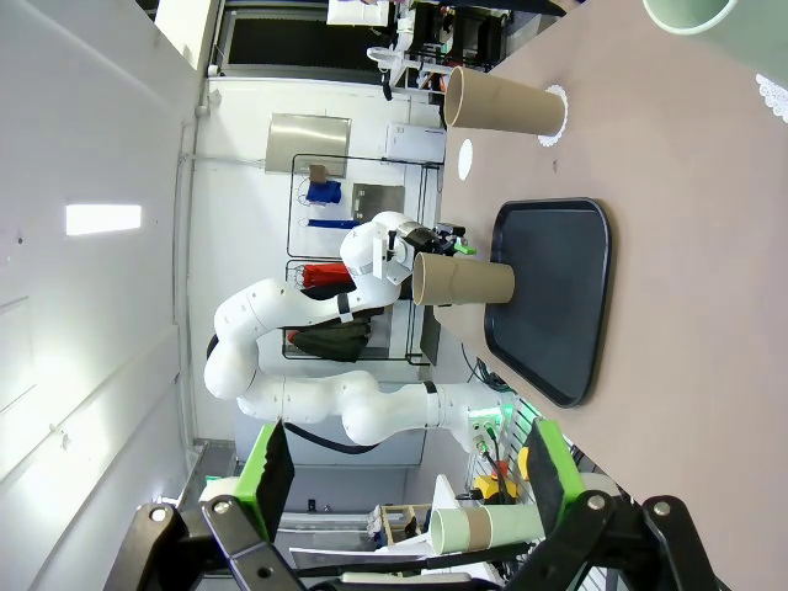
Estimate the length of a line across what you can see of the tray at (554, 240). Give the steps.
Physical size ≈ 26.5 cm
Edge pixels: (537, 388), (556, 199)
Apparent size = √((556 - 537)² + (388 - 199)²) = 190 px
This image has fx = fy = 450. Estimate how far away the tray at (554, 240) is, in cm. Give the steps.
Distance from the camera = focal length · physical size / apparent size = 450 · 26.5 / 190 = 62.8 cm
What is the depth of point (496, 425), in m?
1.02
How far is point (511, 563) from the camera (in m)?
0.92
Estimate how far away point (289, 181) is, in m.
4.13
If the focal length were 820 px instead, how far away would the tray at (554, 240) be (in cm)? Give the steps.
Distance from the camera = focal length · physical size / apparent size = 820 · 26.5 / 190 = 114.4 cm
